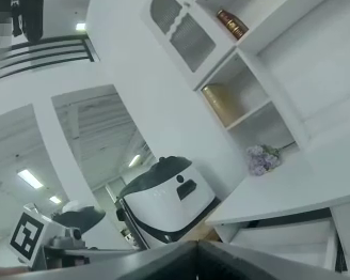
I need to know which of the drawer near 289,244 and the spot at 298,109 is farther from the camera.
That's the spot at 298,109.
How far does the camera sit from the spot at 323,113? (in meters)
Close to 0.564 m.
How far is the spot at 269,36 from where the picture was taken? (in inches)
That's 23.7 in.
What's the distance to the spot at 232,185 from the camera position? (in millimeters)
Its depth is about 1116 mm.
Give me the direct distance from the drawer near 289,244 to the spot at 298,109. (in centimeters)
About 61.7 cm apart.
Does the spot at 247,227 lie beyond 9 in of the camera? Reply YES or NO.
YES.
